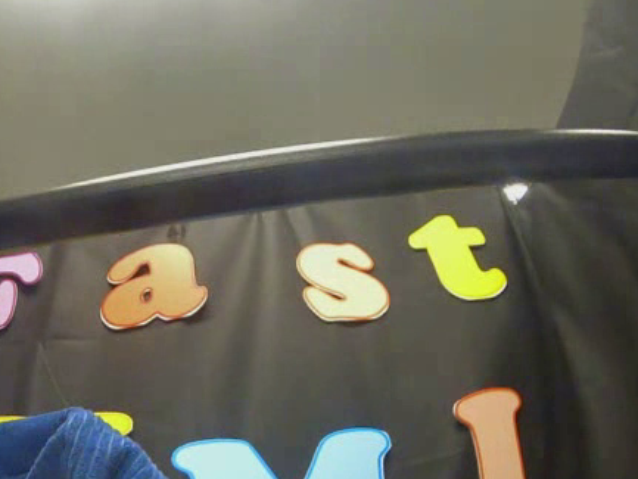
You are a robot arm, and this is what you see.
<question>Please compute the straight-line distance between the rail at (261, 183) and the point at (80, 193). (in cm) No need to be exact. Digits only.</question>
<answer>5</answer>
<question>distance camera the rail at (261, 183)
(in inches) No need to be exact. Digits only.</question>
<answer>5</answer>
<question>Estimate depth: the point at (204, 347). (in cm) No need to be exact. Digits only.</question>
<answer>82</answer>
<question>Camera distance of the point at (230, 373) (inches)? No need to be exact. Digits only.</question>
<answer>31</answer>
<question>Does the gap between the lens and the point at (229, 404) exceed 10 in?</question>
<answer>Yes.</answer>
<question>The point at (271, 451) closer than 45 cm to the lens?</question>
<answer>No.</answer>
